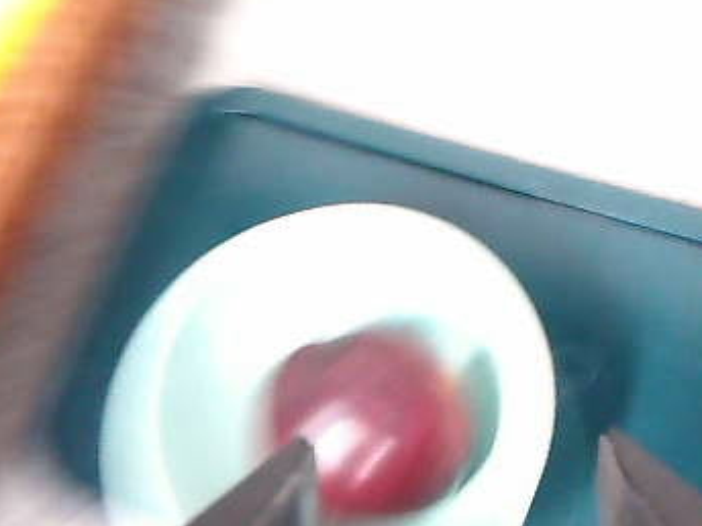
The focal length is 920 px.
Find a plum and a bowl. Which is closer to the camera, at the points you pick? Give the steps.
Plum: at (380, 412), depth ≈ 24.3 cm
Bowl: at (321, 274), depth ≈ 27.9 cm
Depths: 24.3 < 27.9
Closer: plum
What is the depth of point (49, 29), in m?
0.30
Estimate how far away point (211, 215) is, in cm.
34.0
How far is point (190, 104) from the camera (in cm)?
35.2
